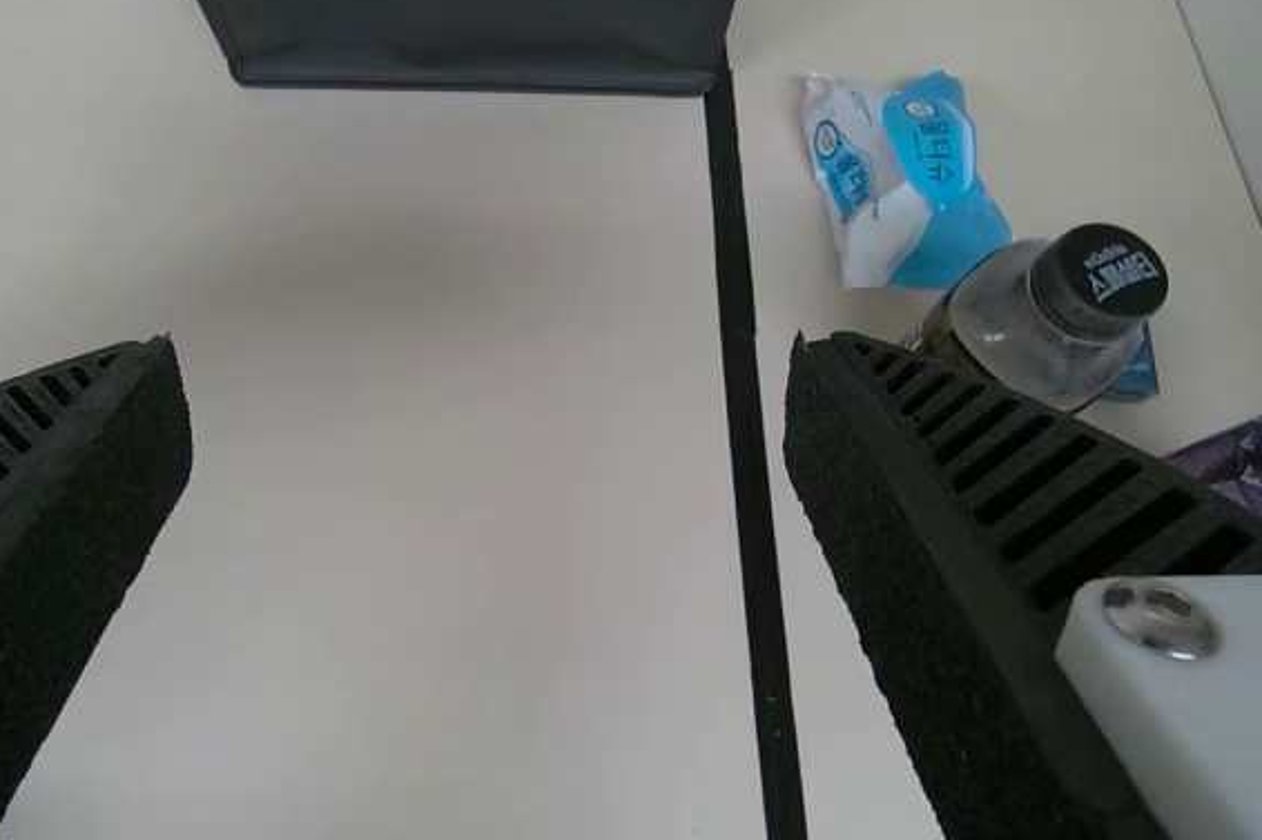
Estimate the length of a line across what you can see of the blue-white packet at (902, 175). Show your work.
Real span ~ 8.0 cm
Edge pixels: (823, 196), (976, 156)
Span in the image = sqrt((976 - 823)**2 + (196 - 156)**2) = 158 px
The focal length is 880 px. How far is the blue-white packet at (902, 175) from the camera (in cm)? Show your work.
Depth = focal length * real span / span in the image = 880 * 8.0 / 158 = 44.6 cm
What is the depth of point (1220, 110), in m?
0.543
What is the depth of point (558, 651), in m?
0.405
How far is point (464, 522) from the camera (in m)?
0.430
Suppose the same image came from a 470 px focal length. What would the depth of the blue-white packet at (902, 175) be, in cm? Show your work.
Depth = focal length * real span / span in the image = 470 * 8.0 / 158 = 23.8 cm
